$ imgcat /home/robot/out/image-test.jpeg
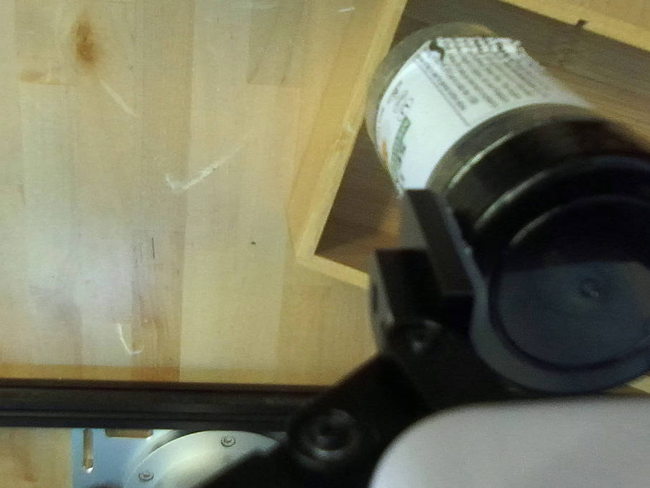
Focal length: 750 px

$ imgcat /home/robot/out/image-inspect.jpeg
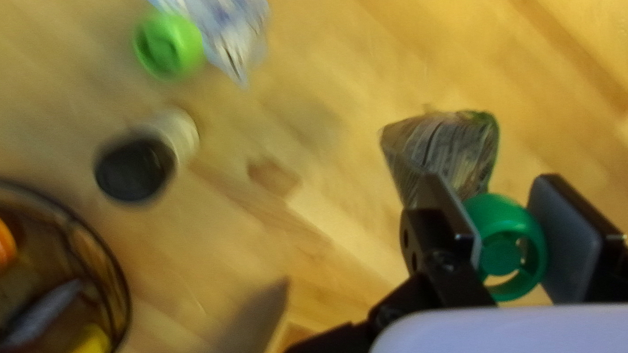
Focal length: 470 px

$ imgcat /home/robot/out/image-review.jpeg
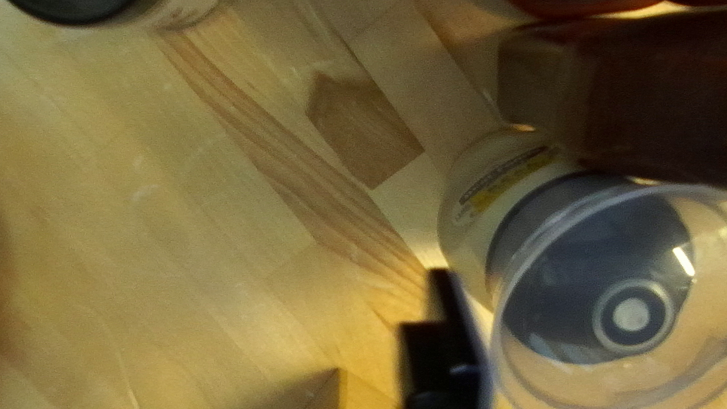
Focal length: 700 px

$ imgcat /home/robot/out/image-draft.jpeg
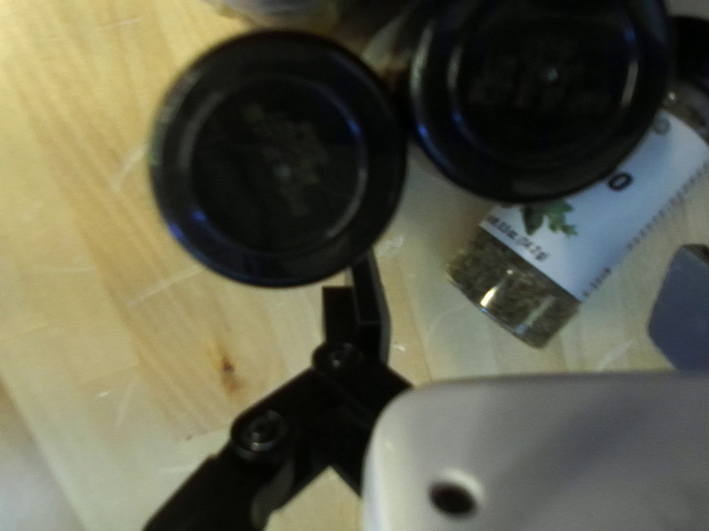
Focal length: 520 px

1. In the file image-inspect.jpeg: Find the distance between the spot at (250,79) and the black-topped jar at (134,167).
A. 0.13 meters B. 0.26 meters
A.
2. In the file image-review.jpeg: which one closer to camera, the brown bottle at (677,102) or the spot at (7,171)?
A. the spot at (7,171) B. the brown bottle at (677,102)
B.
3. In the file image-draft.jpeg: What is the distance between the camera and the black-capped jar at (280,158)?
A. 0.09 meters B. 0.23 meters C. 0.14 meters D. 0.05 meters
A.
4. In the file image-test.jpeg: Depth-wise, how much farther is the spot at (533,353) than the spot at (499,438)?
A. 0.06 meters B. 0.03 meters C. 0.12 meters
A.
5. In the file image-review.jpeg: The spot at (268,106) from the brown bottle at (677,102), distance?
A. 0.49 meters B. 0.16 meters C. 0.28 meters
B.
